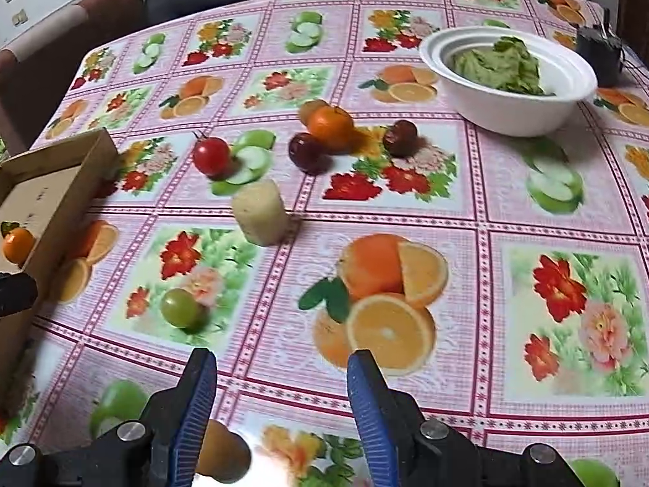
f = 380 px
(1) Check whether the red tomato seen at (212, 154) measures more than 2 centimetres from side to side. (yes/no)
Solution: yes
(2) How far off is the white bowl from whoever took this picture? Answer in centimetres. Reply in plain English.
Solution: Along the camera's viewing axis, the white bowl is 22.0 centimetres out.
